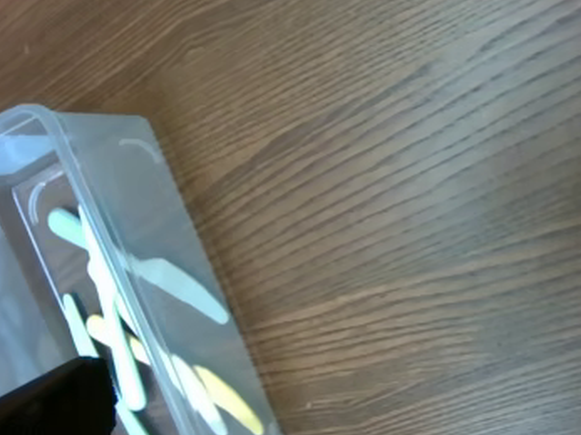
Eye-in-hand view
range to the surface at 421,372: 37 cm
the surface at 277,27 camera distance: 36 cm
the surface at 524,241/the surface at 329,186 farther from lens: the surface at 329,186
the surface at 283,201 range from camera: 39 cm
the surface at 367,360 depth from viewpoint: 38 cm
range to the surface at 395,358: 37 cm
